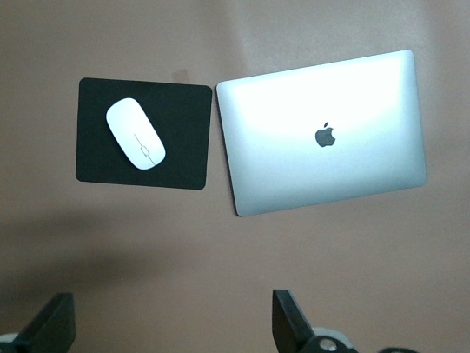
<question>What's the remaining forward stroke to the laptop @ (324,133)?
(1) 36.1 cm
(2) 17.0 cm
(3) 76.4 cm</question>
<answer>1</answer>
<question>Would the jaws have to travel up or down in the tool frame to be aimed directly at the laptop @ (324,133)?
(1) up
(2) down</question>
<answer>1</answer>
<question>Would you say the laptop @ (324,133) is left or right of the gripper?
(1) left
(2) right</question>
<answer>2</answer>
